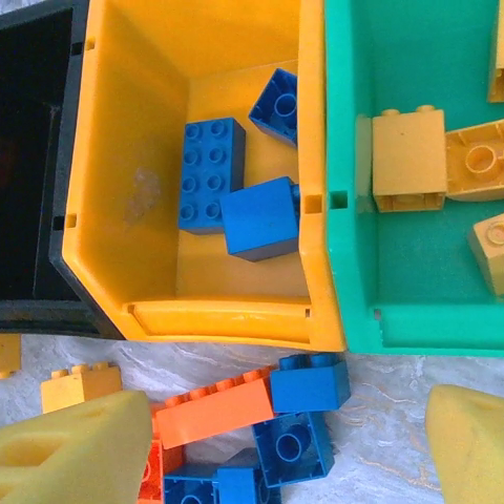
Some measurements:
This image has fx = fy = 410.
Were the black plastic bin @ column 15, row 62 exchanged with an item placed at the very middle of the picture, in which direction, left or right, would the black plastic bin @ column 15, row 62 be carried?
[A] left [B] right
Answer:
[B] right
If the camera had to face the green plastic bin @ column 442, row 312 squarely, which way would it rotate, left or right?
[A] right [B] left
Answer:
[A] right
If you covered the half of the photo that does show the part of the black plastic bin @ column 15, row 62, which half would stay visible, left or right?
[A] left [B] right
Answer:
[B] right
